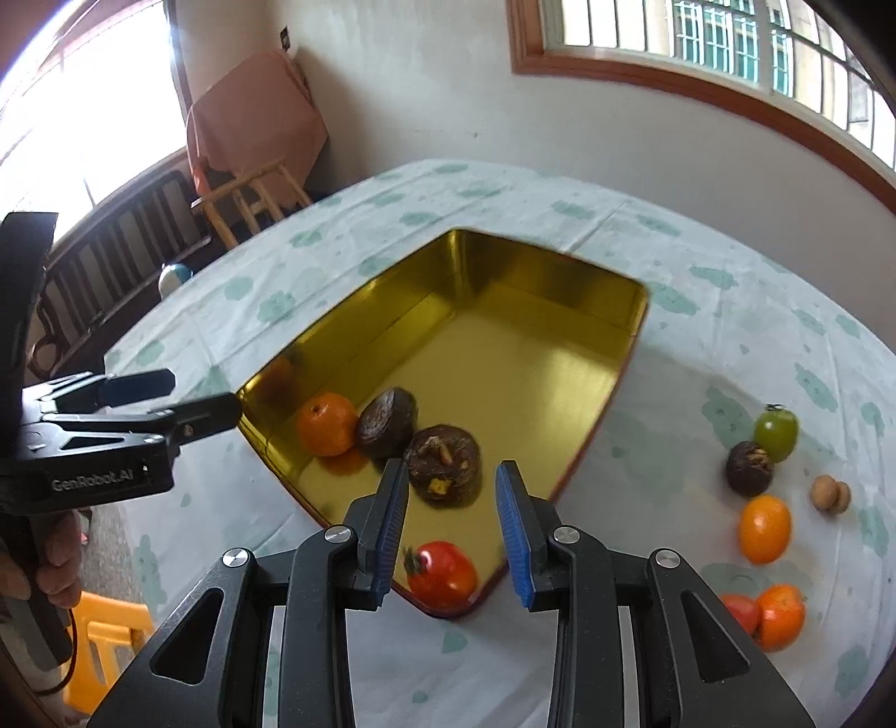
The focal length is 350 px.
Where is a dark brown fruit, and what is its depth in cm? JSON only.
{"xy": [388, 423], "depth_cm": 17.4}
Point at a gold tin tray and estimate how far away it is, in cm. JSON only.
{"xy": [560, 359], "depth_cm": 22.8}
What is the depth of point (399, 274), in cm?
24.8
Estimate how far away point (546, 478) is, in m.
0.175
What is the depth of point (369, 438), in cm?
17.7
